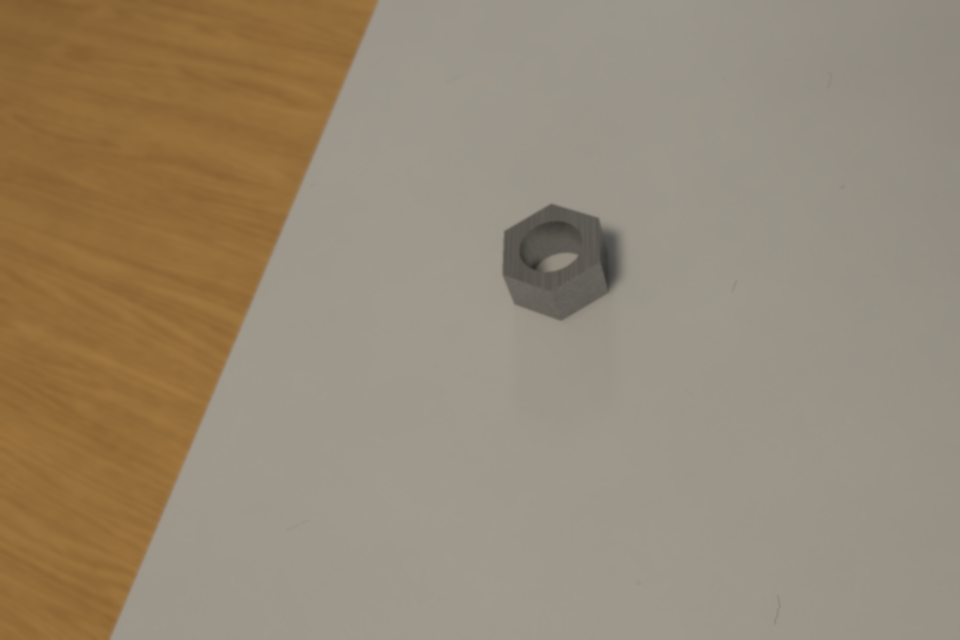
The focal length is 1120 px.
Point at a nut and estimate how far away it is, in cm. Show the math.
Location: (550, 241)
Edge pixels: (555, 205), (555, 318)
Size in pixels = 318 - 205 = 113 px
Real size ≈ 2.3 cm
Distance = focal length · real size / size in pixels = 1120 · 2.3 / 113 = 22.8 cm
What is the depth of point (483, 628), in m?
0.187
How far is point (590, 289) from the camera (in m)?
0.217
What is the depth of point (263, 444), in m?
0.222
